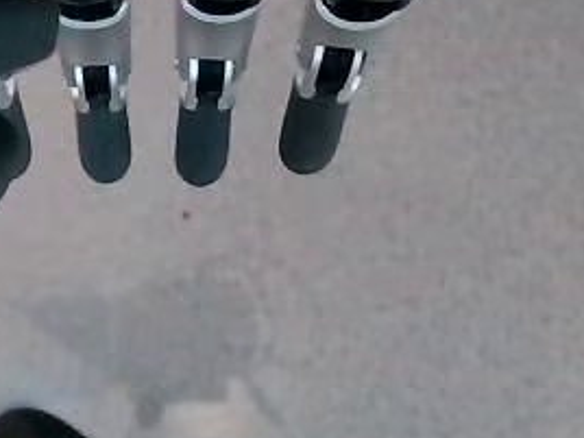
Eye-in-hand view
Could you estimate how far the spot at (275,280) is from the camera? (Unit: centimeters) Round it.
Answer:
approx. 55 cm
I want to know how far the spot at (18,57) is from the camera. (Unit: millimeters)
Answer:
approx. 73 mm
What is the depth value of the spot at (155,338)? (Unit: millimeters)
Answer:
approx. 529 mm
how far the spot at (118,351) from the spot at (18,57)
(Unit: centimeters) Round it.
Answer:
approx. 48 cm
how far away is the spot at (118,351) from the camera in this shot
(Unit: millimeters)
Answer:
approx. 523 mm
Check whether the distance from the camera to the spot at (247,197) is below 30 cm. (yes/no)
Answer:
no
